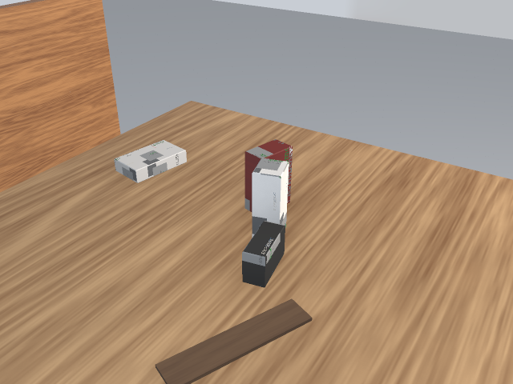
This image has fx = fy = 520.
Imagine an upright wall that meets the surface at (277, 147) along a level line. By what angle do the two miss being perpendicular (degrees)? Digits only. 2
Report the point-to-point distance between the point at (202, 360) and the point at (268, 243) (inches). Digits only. 4.8
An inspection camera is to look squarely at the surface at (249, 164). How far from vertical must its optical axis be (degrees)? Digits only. 90
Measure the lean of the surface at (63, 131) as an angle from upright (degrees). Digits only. 0
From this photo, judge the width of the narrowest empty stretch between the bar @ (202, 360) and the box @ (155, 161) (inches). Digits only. 10.7
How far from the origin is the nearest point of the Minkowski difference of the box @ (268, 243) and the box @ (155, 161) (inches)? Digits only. 8.0
